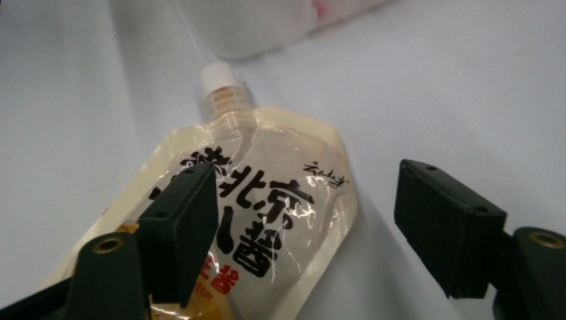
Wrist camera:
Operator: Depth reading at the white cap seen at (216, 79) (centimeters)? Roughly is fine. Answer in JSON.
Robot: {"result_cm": 13}
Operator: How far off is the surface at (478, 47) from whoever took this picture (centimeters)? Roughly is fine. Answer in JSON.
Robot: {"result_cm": 15}
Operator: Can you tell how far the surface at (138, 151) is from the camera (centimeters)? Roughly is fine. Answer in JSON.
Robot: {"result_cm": 14}
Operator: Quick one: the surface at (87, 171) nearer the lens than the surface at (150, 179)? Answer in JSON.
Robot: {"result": false}
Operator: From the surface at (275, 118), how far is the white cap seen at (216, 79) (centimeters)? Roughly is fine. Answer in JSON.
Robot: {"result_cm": 3}
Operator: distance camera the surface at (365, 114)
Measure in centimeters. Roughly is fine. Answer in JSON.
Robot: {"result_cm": 14}
